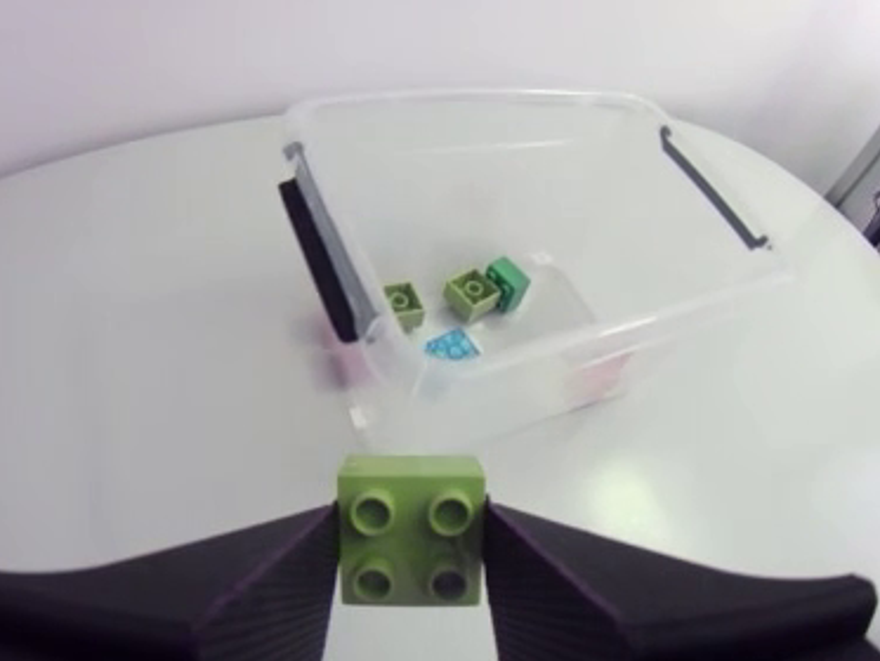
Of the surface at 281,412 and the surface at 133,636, the surface at 133,636 is higher.
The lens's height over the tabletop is 33.4 cm.
